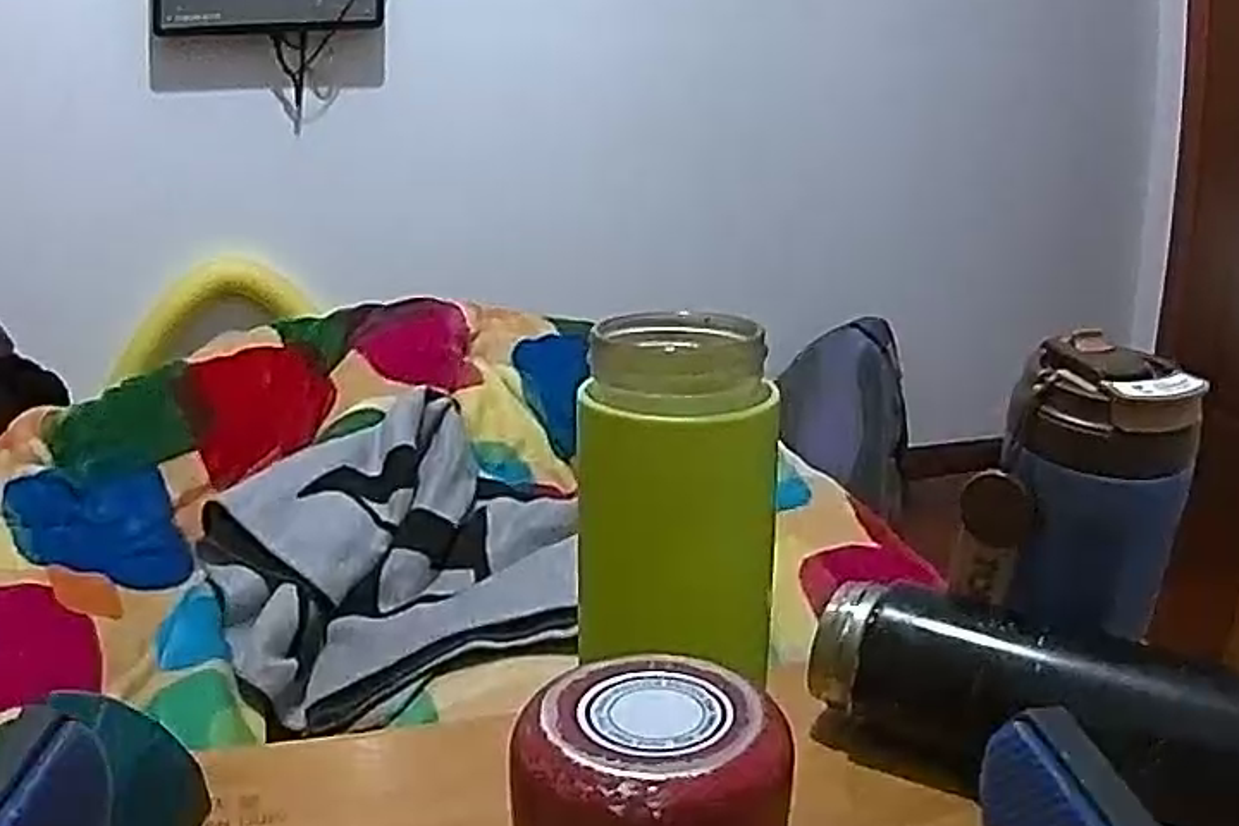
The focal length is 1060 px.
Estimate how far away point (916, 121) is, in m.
2.165
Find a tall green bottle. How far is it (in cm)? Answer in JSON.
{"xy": [677, 413], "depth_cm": 30.2}
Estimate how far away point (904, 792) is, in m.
0.377
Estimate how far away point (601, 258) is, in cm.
208.2
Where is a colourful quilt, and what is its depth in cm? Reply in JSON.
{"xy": [54, 577], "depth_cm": 75.5}
